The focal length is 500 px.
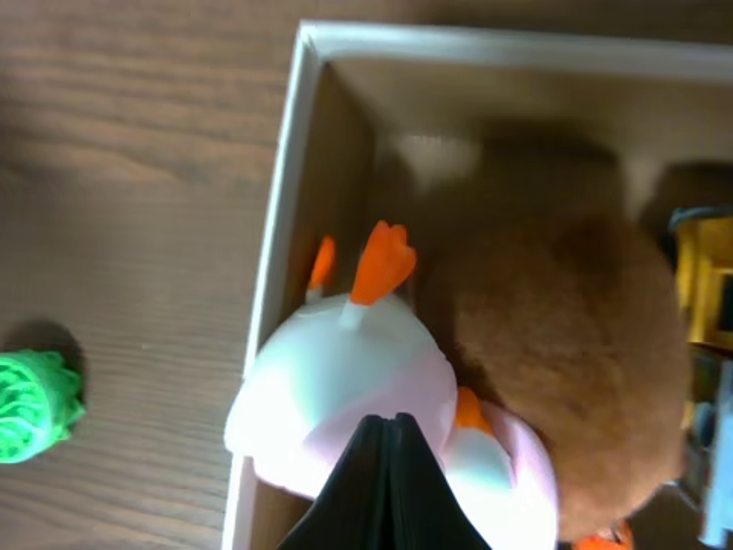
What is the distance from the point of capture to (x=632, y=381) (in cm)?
12.7

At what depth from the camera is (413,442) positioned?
78 mm

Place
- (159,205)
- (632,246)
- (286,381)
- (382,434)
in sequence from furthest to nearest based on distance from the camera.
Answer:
1. (159,205)
2. (632,246)
3. (286,381)
4. (382,434)

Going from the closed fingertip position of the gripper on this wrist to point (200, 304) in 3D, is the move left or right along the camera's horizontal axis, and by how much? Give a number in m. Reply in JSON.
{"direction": "left", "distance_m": 0.082}

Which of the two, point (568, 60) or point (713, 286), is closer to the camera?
point (568, 60)

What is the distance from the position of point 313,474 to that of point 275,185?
0.068m

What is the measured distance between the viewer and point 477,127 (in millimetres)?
189

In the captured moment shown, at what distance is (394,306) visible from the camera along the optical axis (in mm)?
127

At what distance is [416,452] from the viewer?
75 mm

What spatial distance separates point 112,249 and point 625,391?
234mm

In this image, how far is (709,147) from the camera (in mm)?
173

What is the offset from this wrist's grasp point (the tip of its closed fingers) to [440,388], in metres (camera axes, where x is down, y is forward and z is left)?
(-0.007, 0.026, -0.015)

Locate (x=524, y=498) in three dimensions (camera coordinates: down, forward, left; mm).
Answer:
(54, 118, -38)

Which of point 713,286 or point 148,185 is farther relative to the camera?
point 148,185

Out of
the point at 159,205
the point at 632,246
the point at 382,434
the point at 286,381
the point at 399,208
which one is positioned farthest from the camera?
the point at 159,205

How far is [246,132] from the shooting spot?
235mm

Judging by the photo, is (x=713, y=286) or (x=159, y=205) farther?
(x=159, y=205)

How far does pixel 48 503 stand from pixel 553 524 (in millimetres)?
261

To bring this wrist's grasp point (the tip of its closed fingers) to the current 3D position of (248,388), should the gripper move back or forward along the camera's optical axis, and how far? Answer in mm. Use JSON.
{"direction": "forward", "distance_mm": 24}

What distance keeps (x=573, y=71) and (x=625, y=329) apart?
6.8 centimetres

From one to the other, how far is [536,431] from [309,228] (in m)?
0.083

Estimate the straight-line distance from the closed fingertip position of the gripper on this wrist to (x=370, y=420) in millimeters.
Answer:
12

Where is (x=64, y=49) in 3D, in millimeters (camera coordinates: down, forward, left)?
(-114, 253, 153)

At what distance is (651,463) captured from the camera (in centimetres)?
13.0

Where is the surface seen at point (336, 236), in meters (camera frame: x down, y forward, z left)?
(-0.014, 0.174, 0.010)

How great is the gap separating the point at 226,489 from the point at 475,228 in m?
0.171

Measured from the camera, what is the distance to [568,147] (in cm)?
20.1
